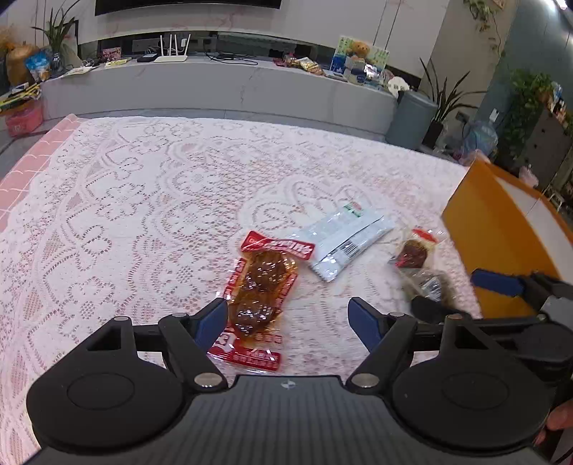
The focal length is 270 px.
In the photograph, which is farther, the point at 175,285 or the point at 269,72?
the point at 269,72

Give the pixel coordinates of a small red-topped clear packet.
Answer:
[415, 250]

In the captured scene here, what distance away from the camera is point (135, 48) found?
118.5cm

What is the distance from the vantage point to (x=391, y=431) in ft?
0.141

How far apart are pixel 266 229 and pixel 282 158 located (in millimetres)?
151

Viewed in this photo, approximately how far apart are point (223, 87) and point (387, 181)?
1326 mm

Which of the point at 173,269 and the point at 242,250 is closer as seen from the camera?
the point at 173,269

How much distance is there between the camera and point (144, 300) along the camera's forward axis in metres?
0.195

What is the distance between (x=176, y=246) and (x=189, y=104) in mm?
1471

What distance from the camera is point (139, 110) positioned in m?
1.308

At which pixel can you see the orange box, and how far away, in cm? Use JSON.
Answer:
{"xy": [501, 229], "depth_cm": 23.7}

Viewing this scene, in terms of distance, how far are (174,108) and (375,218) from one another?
1525 mm

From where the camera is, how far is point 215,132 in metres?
0.406

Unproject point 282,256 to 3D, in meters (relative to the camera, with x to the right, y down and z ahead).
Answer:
(-0.004, 0.014, 0.233)

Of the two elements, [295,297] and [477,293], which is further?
[477,293]

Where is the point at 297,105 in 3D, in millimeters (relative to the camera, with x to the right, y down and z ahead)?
(59, -819, 1474)

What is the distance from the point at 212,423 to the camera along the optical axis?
4.6cm

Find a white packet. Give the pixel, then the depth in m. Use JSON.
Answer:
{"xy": [344, 243], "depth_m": 0.269}

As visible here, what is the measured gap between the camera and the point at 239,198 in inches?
11.98

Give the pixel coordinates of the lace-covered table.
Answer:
[143, 200]

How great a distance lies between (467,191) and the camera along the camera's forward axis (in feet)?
1.001
